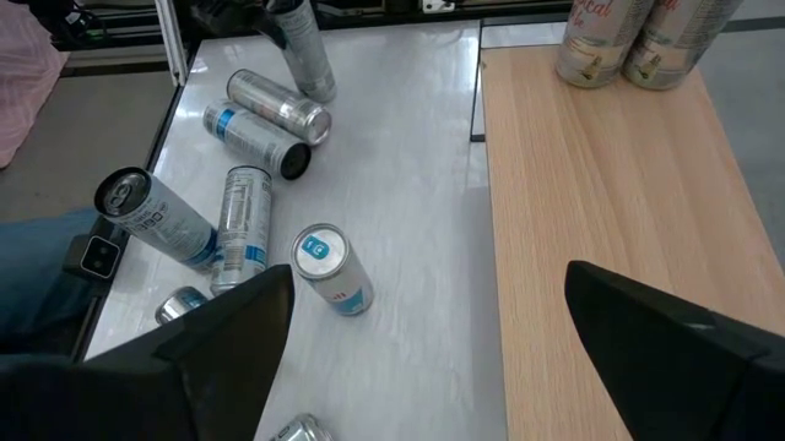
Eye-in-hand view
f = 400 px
the blue-labelled can located at <137, 202> width estimate	5.4 cm
the blue-labelled can located at <137, 202> length	13.2 cm
the blue-tab can located at <325, 261> width, estimated	4.7 cm
true distance the blue-labelled can located at <137, 202> to the blue-tab can located at <325, 261>	18.3 cm
